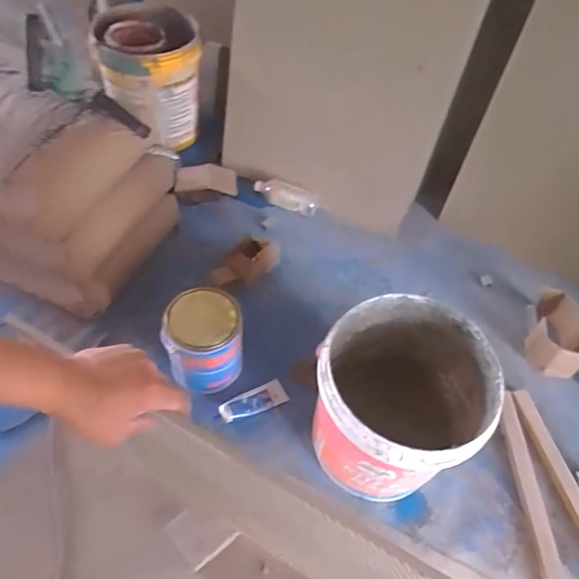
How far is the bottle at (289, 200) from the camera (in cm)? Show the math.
Edge pixels: (253, 184), (317, 206)
Real size ≈ 20.5 cm
Size in the image = √((317 − 253)² + (206 − 184)²) = 68 px
Focal length ≈ 510 px
Distance = focal length × real size ÷ size in the image = 510 × 20.5 ÷ 68 = 153.8 cm
